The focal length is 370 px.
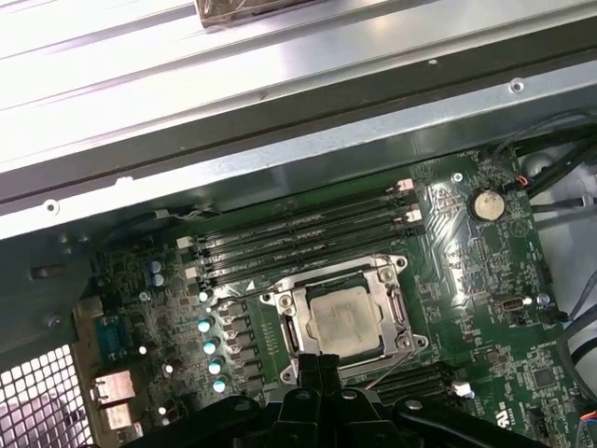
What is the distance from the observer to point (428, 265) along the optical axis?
25.1 centimetres

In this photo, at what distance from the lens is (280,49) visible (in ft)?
0.92

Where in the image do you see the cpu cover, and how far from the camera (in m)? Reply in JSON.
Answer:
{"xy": [391, 309], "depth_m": 0.244}

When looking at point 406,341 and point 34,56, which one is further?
point 34,56

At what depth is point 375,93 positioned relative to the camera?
104mm

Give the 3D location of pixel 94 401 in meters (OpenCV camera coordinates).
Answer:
(-0.124, 0.107, 0.225)

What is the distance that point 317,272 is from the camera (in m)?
0.25

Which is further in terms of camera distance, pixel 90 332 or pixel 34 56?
pixel 34 56

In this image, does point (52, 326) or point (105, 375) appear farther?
point (105, 375)

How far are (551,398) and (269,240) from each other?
0.718ft

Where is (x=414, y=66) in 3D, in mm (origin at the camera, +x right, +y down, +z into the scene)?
(33, -45, 104)

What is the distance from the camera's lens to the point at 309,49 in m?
0.28

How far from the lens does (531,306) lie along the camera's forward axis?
24.8cm

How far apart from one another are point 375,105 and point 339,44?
204mm

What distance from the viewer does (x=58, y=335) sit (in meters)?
0.21

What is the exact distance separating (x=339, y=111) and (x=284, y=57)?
0.662ft

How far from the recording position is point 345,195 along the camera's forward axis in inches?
9.92

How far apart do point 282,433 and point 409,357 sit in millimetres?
179
